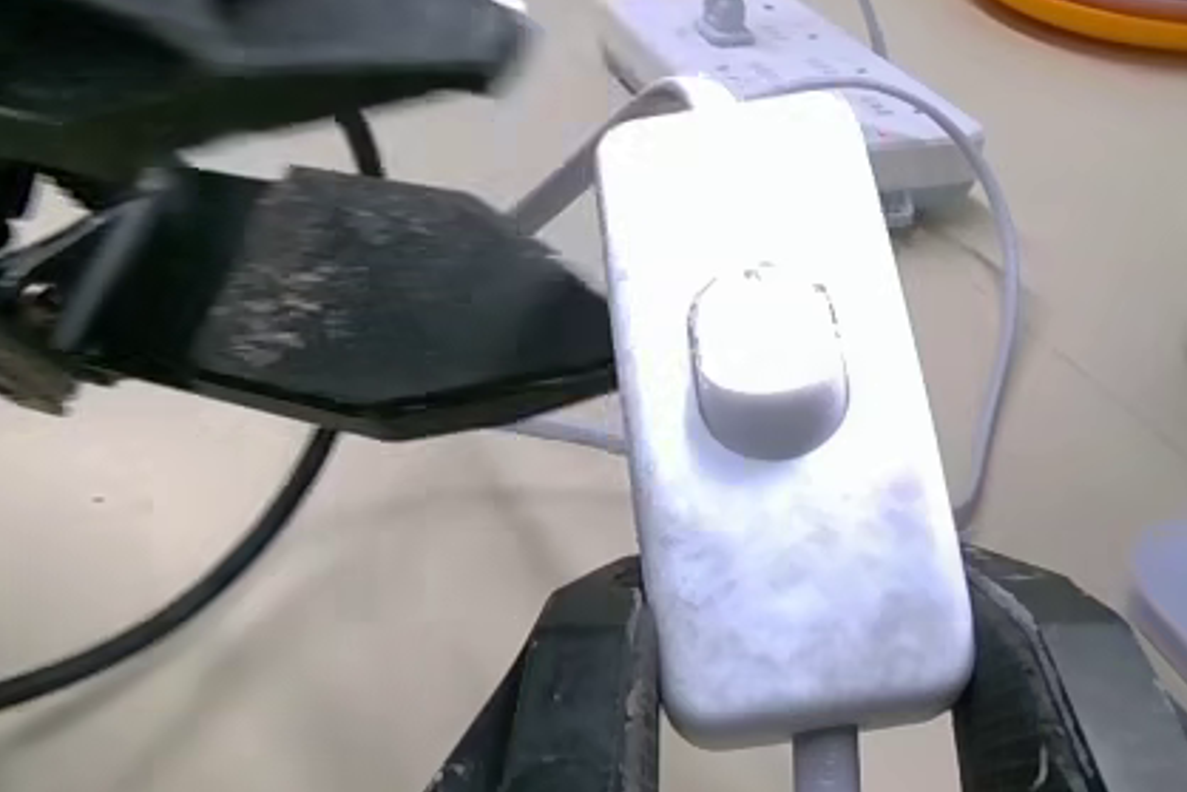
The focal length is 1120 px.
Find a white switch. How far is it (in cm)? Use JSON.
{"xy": [770, 384], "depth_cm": 8.7}
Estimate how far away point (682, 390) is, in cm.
9.4
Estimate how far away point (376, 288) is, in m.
0.132
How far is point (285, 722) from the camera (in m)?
0.222
